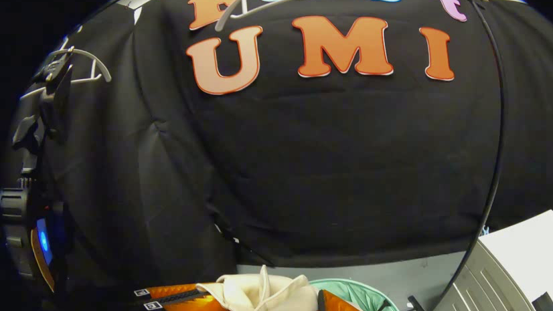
(1) I'm wondering how far pixel (371, 219) is from pixel (454, 61). [cm] A rough figure will do.
Solution: 99
(2) How far away does pixel (371, 219) sit from the point where this was shot? [cm] A rough figure will do.
Solution: 92
(3) Tell me the distance from the camera to pixel (454, 61). [cm] A rough figure will do.
Solution: 63
